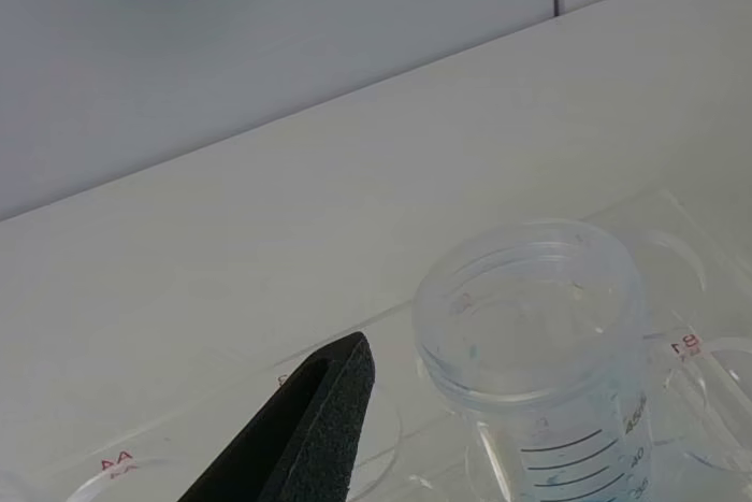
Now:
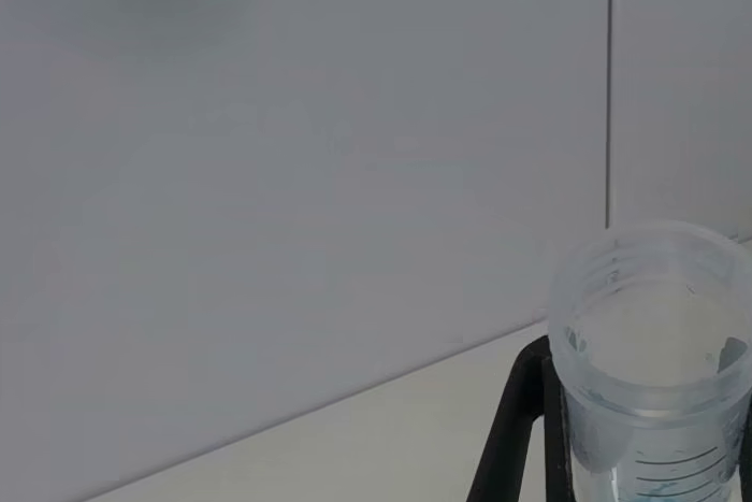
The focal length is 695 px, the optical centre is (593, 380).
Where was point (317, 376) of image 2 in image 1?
[163, 109]
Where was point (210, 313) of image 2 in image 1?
out of view
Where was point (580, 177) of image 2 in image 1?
out of view
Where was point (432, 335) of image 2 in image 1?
[338, 54]
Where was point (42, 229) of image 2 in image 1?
out of view
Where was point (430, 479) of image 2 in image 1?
[337, 260]
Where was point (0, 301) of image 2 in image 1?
out of view
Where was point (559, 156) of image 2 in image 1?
out of view
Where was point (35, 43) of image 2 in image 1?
out of view
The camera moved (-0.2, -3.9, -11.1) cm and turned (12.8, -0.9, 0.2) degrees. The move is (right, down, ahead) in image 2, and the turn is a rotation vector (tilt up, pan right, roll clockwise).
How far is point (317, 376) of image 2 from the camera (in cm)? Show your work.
Same point in image 1: (163, 109)
Lens distortion: small
With the camera's turn undone = (163, 109) rotated by (-12.8, 0.9, -0.2) degrees = (201, 279)
Shift in x = 201 − 317 = -116 px
Pixels from centre = 201 − 593 = -392 px
Depth = (focal length × move right − pixels from centre × move ahead) ÷ shift = (695 × (-0.2) − (-392) × (-11.1)) ÷ (-116) = (-139 − 4351.2) ÷ (-116) = -4490.2 ÷ (-116) = 38.7 cm
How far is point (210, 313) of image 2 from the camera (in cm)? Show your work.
Same point in image 1: out of view, so can't triangulate
Estimated depth ≈ 32.9 cm
